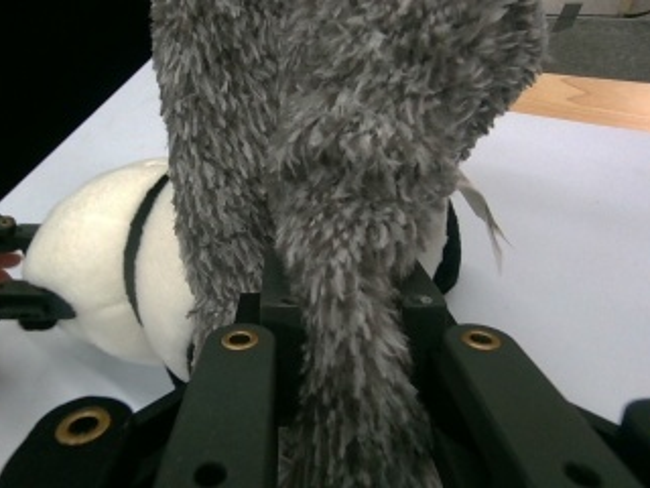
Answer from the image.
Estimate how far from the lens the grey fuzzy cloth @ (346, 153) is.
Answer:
0.079 m
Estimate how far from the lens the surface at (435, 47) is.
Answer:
0.078 m
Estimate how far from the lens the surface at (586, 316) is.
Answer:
0.229 m
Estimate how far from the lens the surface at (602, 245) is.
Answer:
0.248 m
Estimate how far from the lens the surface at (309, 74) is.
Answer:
0.086 m
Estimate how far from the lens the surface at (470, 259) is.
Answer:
0.263 m
